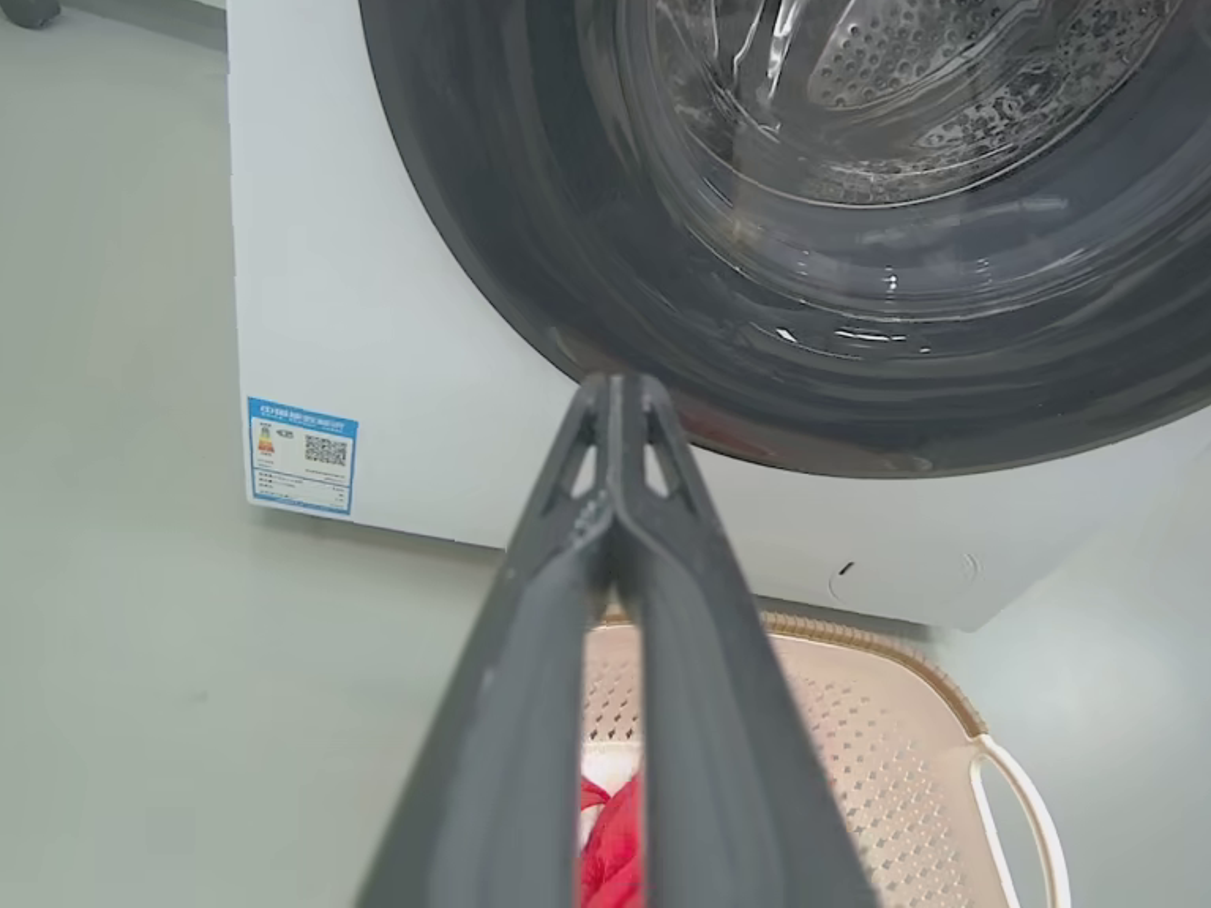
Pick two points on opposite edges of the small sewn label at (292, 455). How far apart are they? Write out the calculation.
Physical span ~ 7.0 cm
Endpoints: (251, 451), (354, 462)
Span in the image = sqrt((354 - 251)**2 + (462 - 451)**2) = 104 px
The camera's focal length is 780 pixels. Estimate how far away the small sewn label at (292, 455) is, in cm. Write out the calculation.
Depth = focal length * physical span / span in the image = 780 * 7.0 / 104 = 52.5 cm
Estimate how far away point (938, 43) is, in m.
0.356
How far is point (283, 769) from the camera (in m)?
0.457
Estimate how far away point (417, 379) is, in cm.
45.0
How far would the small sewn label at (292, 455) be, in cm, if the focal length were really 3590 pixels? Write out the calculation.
Depth = focal length * physical span / span in the image = 3590 * 7.0 / 104 = 241.6 cm
